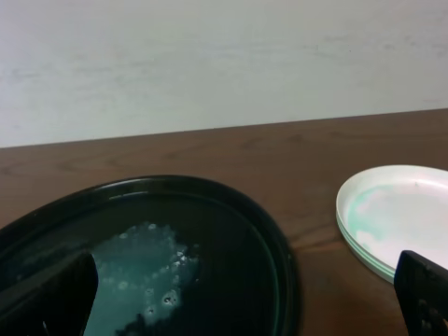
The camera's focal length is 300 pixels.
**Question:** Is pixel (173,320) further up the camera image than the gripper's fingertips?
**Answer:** No.

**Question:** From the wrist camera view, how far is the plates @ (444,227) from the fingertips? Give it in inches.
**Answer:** My estimate: 12.3 in.

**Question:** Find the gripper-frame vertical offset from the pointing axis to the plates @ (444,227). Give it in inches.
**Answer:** It's 4.7 in down.

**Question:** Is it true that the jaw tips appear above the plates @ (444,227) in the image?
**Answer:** No.

